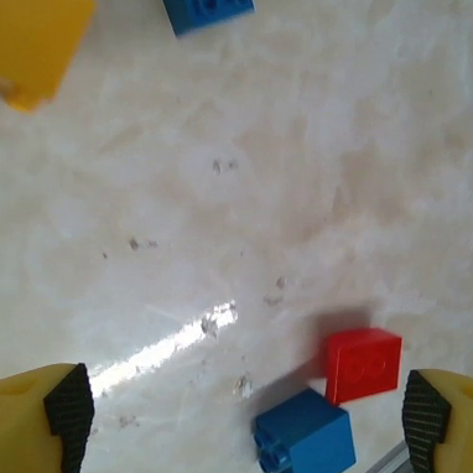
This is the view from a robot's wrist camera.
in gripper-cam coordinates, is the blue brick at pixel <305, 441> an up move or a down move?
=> Down
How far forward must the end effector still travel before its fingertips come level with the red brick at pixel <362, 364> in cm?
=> 13.1 cm
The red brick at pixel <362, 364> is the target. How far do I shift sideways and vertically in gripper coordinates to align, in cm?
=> Right: 6.2 cm, down: 11.6 cm
